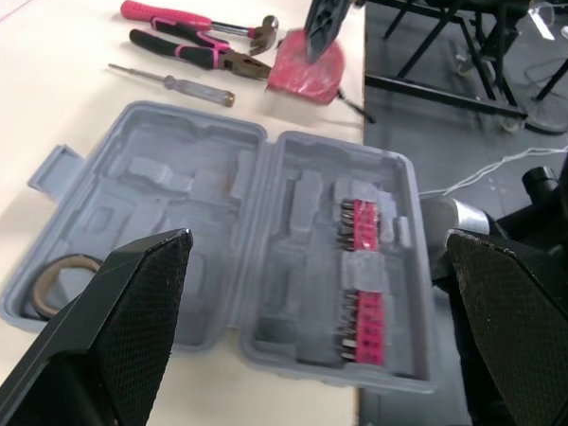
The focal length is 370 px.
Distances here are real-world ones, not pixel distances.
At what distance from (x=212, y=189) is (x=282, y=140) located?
0.074 m

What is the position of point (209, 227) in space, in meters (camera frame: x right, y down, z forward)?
(-0.052, 0.010, 0.260)

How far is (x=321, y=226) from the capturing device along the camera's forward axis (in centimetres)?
27.4

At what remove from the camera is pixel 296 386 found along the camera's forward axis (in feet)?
0.678

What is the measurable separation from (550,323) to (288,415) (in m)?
0.166

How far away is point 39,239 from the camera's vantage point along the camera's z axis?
8.74 inches

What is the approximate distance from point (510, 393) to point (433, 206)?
1.180 ft

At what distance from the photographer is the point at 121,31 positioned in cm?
41.2

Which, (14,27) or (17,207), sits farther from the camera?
(14,27)

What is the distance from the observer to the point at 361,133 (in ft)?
1.181

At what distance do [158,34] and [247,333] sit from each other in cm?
35.8

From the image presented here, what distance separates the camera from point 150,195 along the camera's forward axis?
0.873 ft

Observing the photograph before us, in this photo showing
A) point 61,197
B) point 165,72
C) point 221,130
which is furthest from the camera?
point 165,72

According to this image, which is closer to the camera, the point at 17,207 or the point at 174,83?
the point at 17,207

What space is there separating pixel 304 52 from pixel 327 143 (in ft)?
0.252

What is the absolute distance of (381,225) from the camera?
0.280 metres

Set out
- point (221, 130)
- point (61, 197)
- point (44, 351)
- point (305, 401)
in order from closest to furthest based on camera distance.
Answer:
point (44, 351)
point (305, 401)
point (61, 197)
point (221, 130)

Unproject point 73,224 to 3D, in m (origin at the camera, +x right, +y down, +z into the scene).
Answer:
(-0.137, 0.008, 0.241)

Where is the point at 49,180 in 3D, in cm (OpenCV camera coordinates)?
(-15.2, -2.1, 24.0)

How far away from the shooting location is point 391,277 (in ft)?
0.842

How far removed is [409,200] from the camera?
30.0 cm

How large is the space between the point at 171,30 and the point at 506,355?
0.441 m

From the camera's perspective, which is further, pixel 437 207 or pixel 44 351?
pixel 437 207
